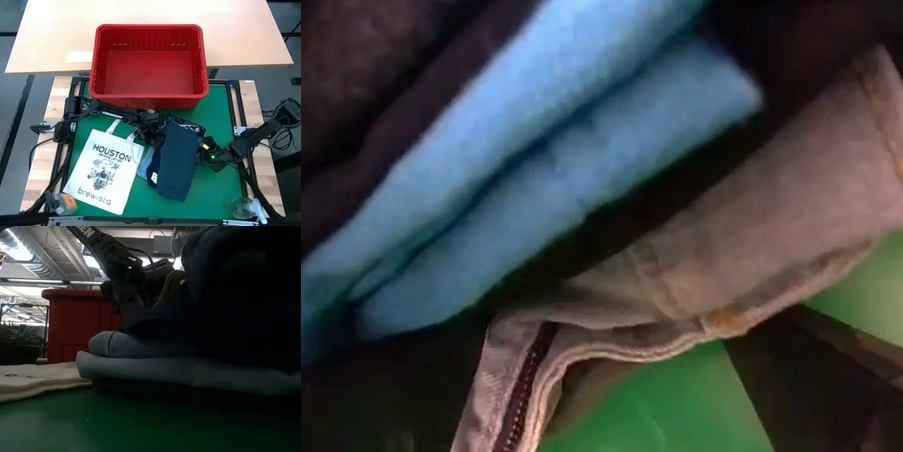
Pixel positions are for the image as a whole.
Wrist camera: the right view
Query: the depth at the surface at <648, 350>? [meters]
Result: 0.087
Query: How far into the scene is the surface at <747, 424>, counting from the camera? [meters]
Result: 0.100
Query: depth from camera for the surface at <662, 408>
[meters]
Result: 0.108
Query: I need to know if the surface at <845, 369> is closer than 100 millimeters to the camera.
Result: Yes.
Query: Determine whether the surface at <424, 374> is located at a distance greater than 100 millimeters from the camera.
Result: No.
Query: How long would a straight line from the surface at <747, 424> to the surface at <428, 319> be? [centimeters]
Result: 7.9
